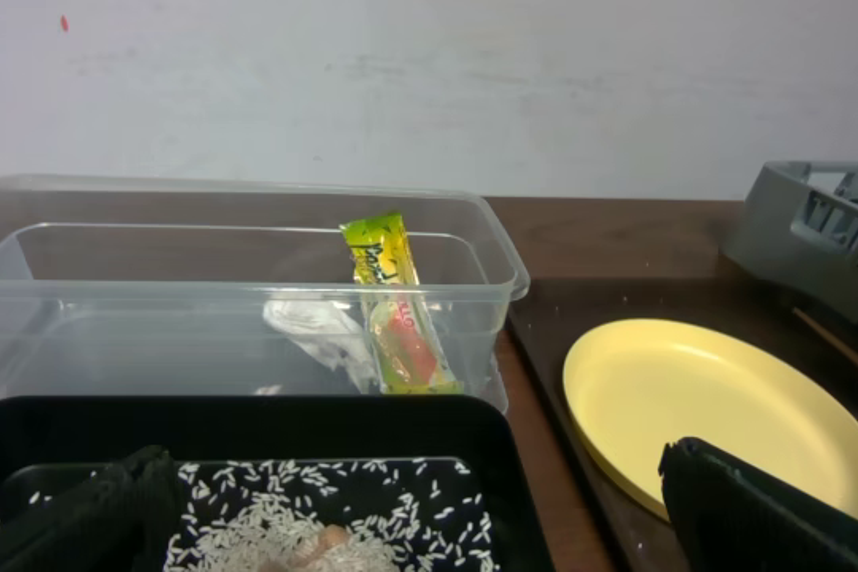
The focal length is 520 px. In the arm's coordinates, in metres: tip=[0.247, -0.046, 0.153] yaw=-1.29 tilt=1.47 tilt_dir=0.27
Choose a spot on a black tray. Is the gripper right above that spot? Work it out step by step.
Black tray: pixel (23, 447)
Where the gripper would land: below the image
Offset right in the image ~ -0.182 m
Offset up in the image ~ 0.113 m
Image right, in the arm's axes = (cos(yaw), sin(yaw)) = (cos(-1.29), sin(-1.29)) = (0.277, -0.961)
Image up, in the arm's axes = (-sin(yaw), cos(yaw)) = (0.961, 0.277)
Move = offset right * image right + offset up * image up = -0.182 * (0.277, -0.961) + 0.113 * (0.961, 0.277) = (0.058, 0.206) m
Goal = tip + move = (0.247, -0.046) + (0.058, 0.206) = (0.305, 0.160) m
Distance to move = sqrt(0.058**2 + 0.206**2) = 0.214 m
Lined up (within 0.02 m)? 0.214 >= 0.02, so no
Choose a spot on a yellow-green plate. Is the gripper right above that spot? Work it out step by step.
Yellow-green plate: pixel (669, 382)
Where the gripper would land: below the image
Offset right in the image ~ 0.199 m
Offset up in the image ~ 0.212 m
Image right, in the arm's axes = (cos(yaw), sin(yaw)) = (cos(-1.29), sin(-1.29)) = (0.277, -0.961)
Image up, in the arm's axes = (-sin(yaw), cos(yaw)) = (0.961, 0.277)
Move = offset right * image right + offset up * image up = 0.199 * (0.277, -0.961) + 0.212 * (0.961, 0.277) = (0.259, -0.133) m
Goal = tip + move = (0.247, -0.046) + (0.259, -0.133) = (0.506, -0.179) m
Distance to move = sqrt(0.259**2 + (-0.133)**2) = 0.291 m
Lined up (within 0.02 m)? 0.291 >= 0.02, so no
